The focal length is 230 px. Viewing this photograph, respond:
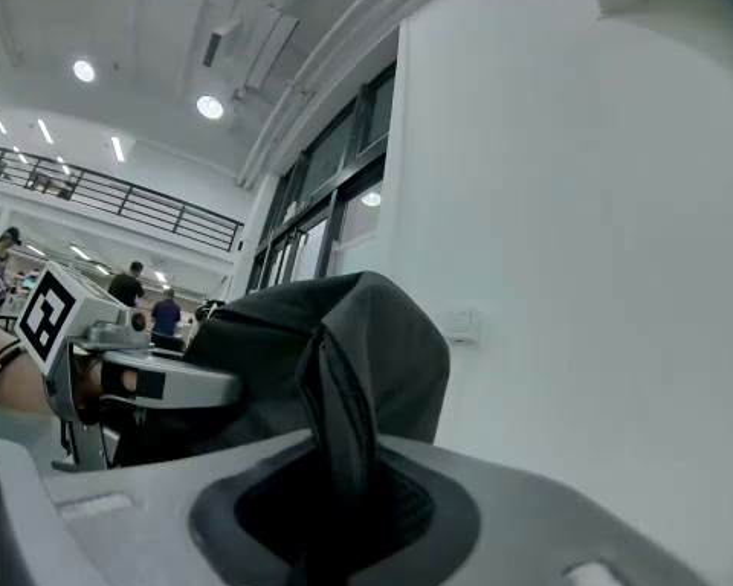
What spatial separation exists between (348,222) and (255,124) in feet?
13.422

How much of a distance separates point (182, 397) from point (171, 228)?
18.341 feet

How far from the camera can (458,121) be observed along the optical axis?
2.725 feet

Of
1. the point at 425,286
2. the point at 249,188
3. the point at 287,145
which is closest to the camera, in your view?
the point at 425,286

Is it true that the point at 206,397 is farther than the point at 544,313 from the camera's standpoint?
No

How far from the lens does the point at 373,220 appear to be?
1.711m

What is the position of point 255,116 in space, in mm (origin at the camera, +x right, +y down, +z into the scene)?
(-2085, -3640, 3776)

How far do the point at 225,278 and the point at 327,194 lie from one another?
4.041 m

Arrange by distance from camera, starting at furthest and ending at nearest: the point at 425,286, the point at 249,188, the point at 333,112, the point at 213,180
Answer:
the point at 249,188 → the point at 213,180 → the point at 333,112 → the point at 425,286

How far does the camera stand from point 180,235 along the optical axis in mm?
3768

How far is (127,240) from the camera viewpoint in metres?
3.131

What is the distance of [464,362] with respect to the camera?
56.1cm

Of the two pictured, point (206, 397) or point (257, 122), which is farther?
point (257, 122)

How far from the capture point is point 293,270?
8.213 feet

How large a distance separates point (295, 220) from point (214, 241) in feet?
9.754

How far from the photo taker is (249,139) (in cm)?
439.3

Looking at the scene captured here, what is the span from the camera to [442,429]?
0.528 metres

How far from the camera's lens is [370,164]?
171.8 centimetres

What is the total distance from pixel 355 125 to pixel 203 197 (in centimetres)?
382.8

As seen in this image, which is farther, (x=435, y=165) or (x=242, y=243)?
(x=242, y=243)

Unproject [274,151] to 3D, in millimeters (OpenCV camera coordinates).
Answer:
(-1764, -2897, 4088)

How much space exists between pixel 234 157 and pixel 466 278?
592.9 centimetres

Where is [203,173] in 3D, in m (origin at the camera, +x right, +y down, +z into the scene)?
(-3.584, -2.857, 4.233)
